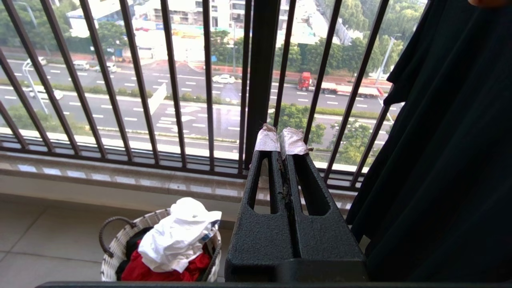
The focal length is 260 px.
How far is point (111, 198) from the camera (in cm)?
131.8
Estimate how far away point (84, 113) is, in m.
1.075
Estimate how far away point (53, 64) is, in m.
0.982
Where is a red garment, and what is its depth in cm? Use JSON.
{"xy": [137, 272], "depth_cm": 82.6}
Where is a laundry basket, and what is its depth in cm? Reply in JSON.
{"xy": [114, 251], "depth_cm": 89.5}
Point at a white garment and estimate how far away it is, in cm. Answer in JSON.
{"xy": [173, 241], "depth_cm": 78.7}
